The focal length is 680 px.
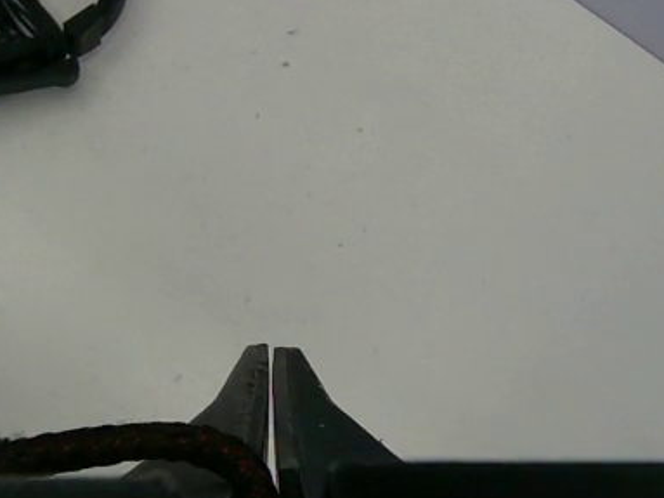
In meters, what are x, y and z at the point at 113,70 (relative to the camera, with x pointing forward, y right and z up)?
(0.448, -0.147, 0.120)

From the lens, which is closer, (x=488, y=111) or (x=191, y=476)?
(x=191, y=476)

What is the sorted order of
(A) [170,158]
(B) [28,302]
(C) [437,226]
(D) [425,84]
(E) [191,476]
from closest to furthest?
(E) [191,476] < (B) [28,302] < (A) [170,158] < (C) [437,226] < (D) [425,84]

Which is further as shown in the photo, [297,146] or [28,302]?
[297,146]

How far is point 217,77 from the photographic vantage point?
46.6 cm

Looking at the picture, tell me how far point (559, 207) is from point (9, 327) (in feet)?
1.248

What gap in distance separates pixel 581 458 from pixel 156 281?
297 millimetres

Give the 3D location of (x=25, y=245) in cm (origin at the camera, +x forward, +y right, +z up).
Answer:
(40.0, -18.7, 0.2)

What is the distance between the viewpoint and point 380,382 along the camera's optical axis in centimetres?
43.4

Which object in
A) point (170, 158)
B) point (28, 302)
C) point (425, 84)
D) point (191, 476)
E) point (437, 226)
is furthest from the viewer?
point (425, 84)

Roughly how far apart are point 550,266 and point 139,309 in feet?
0.928

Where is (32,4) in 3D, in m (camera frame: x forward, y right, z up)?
(0.400, -0.182, 0.149)

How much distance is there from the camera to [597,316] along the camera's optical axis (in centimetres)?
48.8

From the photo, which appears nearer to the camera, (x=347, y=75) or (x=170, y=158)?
(x=170, y=158)

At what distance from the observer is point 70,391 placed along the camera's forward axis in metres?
0.384

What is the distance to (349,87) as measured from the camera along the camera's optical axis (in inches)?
19.31

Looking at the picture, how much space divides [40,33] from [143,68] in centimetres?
7.4

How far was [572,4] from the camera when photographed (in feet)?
1.858

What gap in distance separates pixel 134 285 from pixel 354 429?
0.337 metres

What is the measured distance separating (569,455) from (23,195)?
0.386 metres

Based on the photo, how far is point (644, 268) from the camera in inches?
20.08

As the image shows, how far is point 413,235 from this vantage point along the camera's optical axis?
0.470 metres

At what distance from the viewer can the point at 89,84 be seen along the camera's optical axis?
440 millimetres
